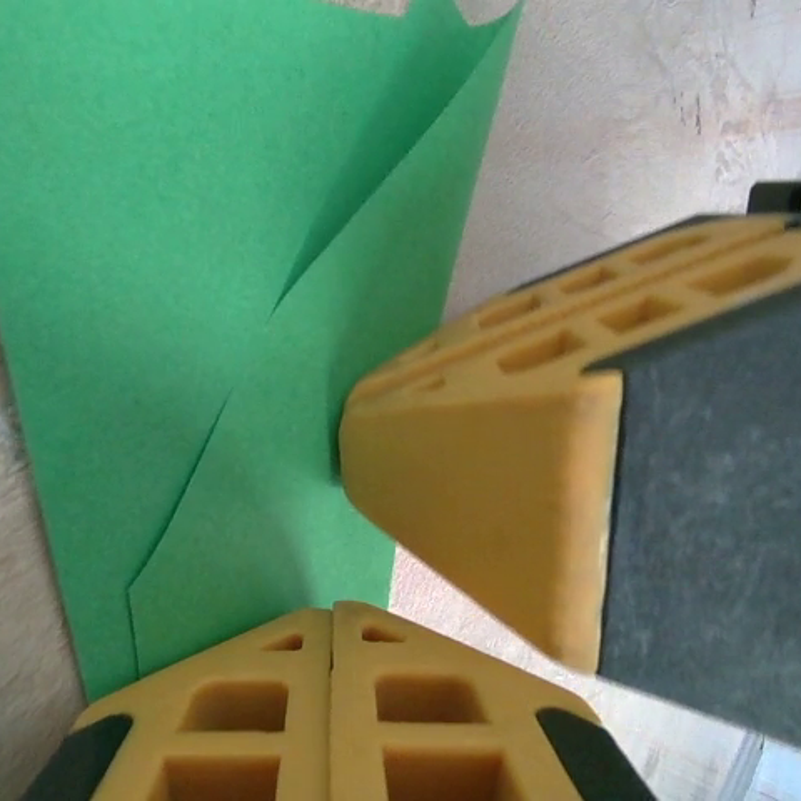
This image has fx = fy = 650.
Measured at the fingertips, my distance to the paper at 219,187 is 63 mm.
